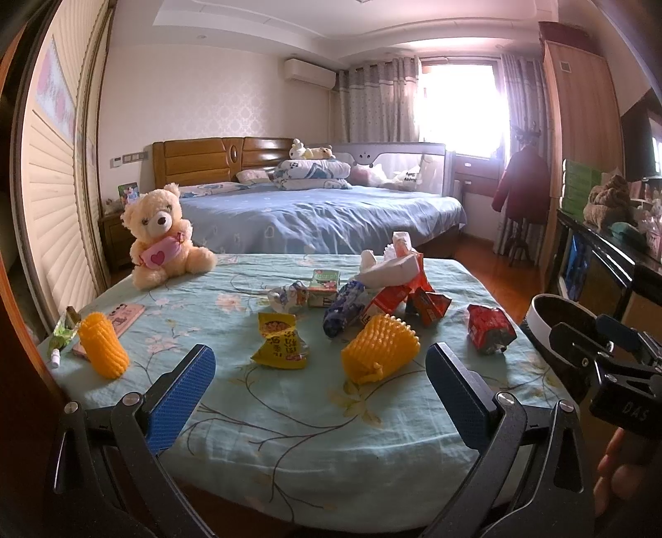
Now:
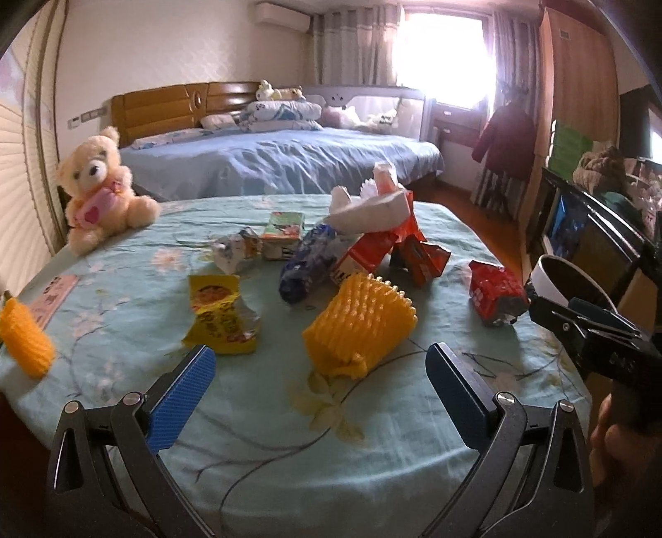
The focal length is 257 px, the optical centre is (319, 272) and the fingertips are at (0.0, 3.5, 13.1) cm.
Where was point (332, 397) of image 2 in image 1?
[359, 397]
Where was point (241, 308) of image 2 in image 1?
[297, 337]
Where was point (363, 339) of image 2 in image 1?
[380, 355]
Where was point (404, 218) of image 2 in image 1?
[414, 275]
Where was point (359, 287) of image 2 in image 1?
[379, 322]
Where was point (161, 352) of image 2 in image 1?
[233, 366]
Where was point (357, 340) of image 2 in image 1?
[377, 355]
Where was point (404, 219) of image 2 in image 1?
[414, 275]
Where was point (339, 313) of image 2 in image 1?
[365, 338]
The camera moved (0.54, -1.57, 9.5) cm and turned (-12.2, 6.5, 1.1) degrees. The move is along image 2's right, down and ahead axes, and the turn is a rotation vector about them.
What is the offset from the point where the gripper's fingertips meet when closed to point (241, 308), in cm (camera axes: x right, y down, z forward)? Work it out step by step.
Same point in image 1: (297, 337)
Lens distortion: too large to triangulate
Depth ≈ 19.4 cm
Right of the camera ≈ -6.1 cm
Down from the camera ≈ 2.8 cm
Offset = (right, down, depth) - fingertips = (-6.1, 2.8, 19.4) - (0.0, 3.5, 13.1) = (-6.1, -0.7, 6.3) cm
Would closing now pinch that exact spot? no
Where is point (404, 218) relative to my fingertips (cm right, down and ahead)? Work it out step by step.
Same point in image 1: (414, 275)
Lens distortion: too large to triangulate
Depth ≈ 24.9 cm
Right of the camera ≈ 8.7 cm
Down from the camera ≈ -5.5 cm
Offset = (right, down, depth) - fingertips = (8.7, -5.5, 24.9) - (0.0, 3.5, 13.1) = (8.7, -9.0, 11.8) cm
Would closing now pinch that exact spot? no
